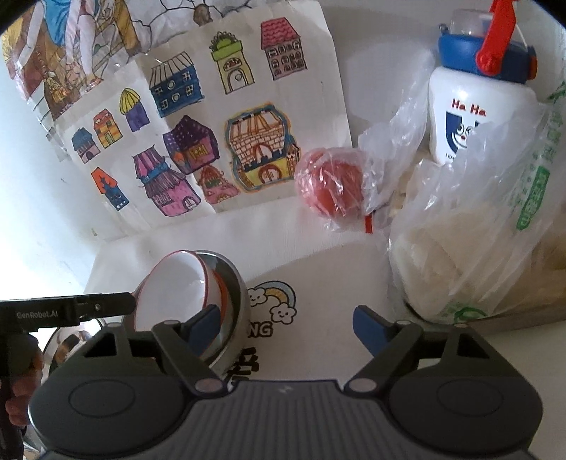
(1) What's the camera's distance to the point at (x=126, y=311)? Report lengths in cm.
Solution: 20 cm.
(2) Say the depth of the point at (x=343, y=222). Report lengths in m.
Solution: 0.24 m.
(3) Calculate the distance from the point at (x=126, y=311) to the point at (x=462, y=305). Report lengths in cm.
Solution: 26 cm.
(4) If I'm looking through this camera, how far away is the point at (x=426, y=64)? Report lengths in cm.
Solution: 18 cm.
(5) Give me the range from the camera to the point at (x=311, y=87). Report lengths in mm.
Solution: 225 mm.
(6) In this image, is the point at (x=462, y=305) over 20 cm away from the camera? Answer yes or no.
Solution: No.
